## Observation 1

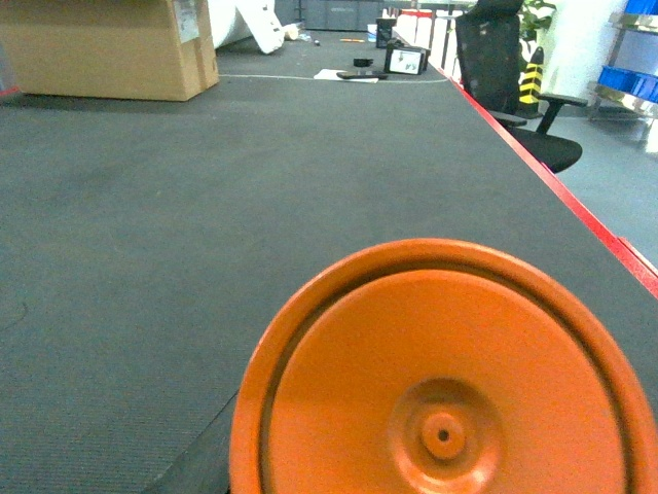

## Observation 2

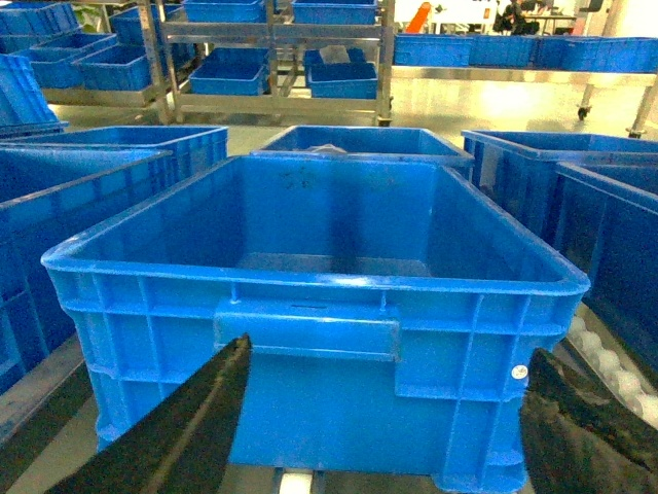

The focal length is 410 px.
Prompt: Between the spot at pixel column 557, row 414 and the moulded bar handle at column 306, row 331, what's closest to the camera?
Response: spot at pixel column 557, row 414

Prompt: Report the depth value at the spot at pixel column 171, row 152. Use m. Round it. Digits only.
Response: 0.66

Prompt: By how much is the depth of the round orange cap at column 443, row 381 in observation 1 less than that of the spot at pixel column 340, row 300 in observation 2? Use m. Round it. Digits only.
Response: 0.15

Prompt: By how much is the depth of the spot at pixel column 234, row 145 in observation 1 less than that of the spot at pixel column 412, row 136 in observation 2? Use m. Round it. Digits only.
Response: 0.23

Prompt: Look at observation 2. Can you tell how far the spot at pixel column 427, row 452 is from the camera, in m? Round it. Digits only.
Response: 0.28

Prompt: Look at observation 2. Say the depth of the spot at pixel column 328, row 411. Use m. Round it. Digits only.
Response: 0.27

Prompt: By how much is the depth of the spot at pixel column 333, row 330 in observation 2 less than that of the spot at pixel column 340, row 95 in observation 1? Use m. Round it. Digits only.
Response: 0.96

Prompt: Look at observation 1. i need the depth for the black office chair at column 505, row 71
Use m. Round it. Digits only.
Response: 2.05

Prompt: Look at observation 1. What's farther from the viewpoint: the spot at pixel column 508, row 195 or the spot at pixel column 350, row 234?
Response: spot at pixel column 508, row 195

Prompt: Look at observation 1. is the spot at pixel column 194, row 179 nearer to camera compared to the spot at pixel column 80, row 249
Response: nope

